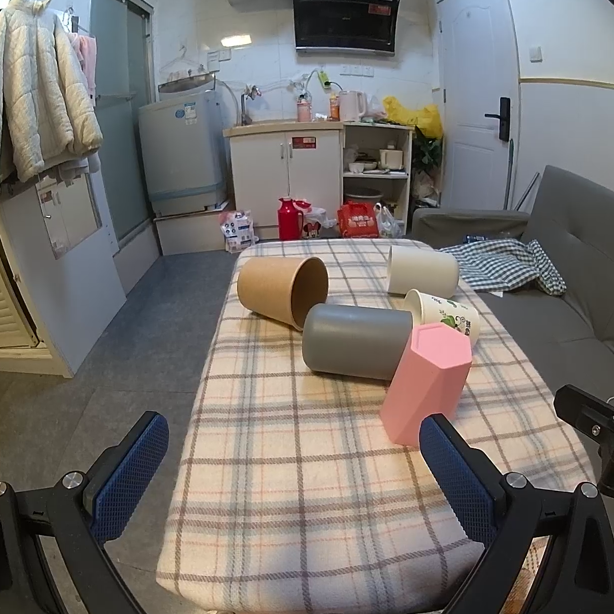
true length of the brown paper cup at [280, 289] = 11.5 centimetres
the pink hexagonal cup at [433, 370] depth (from camera) = 19.3 centimetres
width of the brown paper cup at [280, 289] = 7.7 centimetres
greater camera distance (the brown paper cup at [280, 289], the kettle at [352, 102]) = The kettle
